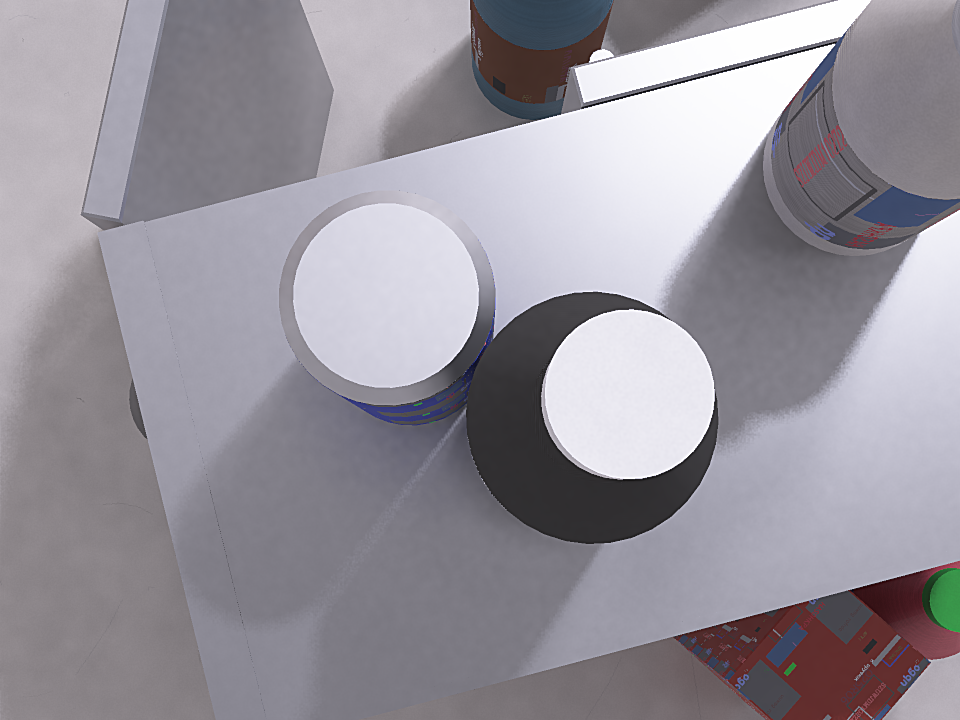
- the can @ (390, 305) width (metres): 0.053
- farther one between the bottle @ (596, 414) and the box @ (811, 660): box
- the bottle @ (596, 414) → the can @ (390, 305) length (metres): 0.110
